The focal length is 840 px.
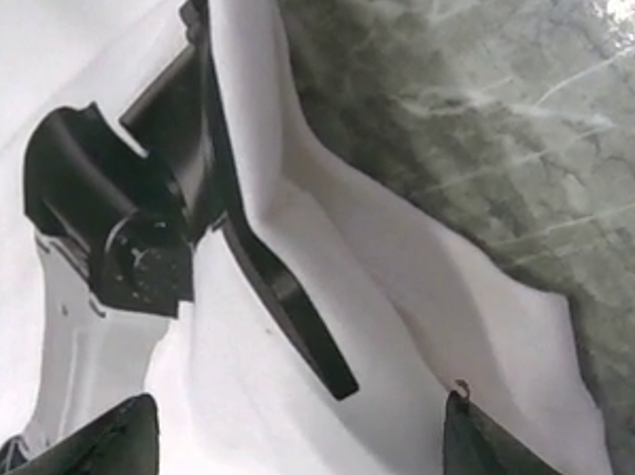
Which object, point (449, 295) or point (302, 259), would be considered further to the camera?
point (449, 295)

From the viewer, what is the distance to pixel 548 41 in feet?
0.495

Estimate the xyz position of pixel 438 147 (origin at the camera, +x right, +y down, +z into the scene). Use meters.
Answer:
(0.025, -0.018, 0.174)

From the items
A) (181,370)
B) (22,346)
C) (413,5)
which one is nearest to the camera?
(413,5)

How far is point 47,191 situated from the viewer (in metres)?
0.221

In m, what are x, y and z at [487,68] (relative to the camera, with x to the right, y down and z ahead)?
(0.032, -0.032, 0.161)

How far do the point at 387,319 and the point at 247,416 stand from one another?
2.21 inches

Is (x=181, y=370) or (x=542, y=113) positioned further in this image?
(x=181, y=370)

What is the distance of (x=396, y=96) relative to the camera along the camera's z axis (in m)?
0.178

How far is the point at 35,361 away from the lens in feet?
0.854

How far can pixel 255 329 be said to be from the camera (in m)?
0.169

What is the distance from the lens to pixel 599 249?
0.508ft

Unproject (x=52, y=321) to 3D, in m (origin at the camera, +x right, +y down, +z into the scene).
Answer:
(-0.079, 0.025, 0.248)

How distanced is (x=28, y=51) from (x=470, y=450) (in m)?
0.166

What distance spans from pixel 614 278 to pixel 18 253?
0.167 m

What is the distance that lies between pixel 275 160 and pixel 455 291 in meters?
0.049

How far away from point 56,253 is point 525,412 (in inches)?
5.27

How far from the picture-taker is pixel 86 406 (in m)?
0.256

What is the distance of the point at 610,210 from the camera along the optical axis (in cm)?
15.1

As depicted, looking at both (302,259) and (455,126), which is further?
(455,126)

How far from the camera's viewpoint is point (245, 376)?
0.602ft

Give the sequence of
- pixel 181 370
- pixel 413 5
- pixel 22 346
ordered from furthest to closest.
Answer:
pixel 22 346 > pixel 181 370 > pixel 413 5
